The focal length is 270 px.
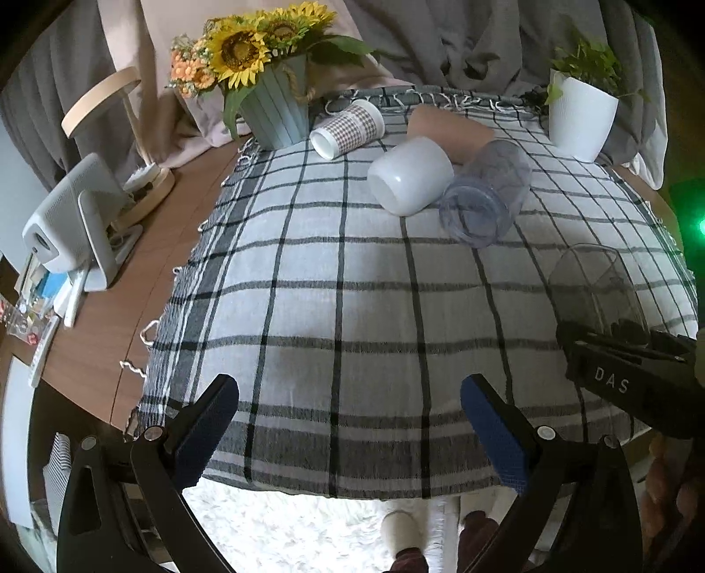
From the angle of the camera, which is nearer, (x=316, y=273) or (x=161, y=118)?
(x=316, y=273)

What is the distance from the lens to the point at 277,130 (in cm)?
38.3

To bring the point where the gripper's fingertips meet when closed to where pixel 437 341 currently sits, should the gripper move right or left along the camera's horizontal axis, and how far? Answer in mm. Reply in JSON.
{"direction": "right", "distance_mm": 63}

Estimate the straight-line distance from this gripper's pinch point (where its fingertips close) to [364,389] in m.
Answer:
0.049

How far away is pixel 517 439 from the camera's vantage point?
0.061m

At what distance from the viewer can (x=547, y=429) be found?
0.061 m

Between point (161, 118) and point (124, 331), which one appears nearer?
point (124, 331)

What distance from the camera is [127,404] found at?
0.624 feet

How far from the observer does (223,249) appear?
27.4 centimetres

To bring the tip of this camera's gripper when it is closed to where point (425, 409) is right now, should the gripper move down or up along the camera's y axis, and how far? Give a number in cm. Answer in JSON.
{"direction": "down", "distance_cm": 3.5}

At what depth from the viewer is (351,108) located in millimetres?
321

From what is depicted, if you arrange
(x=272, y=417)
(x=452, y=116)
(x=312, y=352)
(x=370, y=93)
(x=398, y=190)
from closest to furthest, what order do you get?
(x=272, y=417) → (x=312, y=352) → (x=398, y=190) → (x=452, y=116) → (x=370, y=93)

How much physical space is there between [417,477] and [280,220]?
270mm

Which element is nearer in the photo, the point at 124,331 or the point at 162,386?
the point at 162,386

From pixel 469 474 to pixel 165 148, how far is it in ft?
2.682

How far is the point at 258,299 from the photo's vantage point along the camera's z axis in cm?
22.8

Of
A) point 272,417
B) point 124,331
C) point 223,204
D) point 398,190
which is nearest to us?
point 272,417

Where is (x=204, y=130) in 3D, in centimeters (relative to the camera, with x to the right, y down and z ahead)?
(-34.5, -40.4, 48.7)

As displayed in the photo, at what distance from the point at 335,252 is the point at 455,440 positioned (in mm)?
183

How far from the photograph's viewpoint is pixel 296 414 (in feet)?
0.552

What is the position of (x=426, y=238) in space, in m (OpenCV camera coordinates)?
(0.072, -0.056, 0.238)

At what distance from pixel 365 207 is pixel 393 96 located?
35.9 centimetres

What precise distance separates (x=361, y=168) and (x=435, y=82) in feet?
1.105

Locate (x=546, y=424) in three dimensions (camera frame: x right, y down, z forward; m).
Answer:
(0.133, 0.084, 0.131)

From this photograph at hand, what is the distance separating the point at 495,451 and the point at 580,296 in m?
0.198

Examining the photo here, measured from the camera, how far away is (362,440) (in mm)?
153

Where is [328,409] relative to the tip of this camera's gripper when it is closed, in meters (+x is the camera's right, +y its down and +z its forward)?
(-0.013, 0.037, 0.037)
